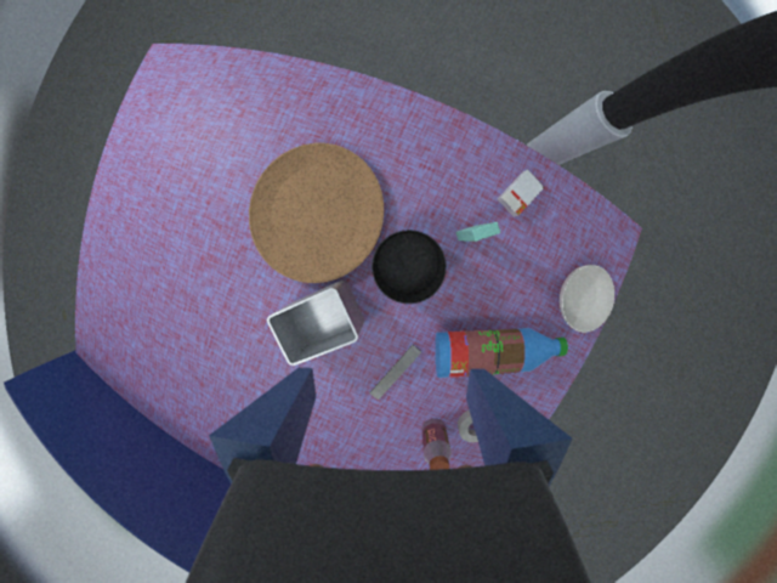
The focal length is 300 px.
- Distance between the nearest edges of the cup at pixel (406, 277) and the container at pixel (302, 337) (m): 0.048
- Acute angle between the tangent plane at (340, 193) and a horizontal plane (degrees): 0
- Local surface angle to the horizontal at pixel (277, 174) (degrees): 23
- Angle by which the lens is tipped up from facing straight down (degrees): 10
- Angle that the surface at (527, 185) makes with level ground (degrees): 0
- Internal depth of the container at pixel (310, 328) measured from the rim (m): 0.076
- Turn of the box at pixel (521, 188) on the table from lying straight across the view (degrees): 47
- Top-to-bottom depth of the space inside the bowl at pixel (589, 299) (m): 0.030
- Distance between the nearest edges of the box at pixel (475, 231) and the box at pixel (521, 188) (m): 0.053
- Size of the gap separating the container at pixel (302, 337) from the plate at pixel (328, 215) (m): 0.006
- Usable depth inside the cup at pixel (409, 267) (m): 0.067
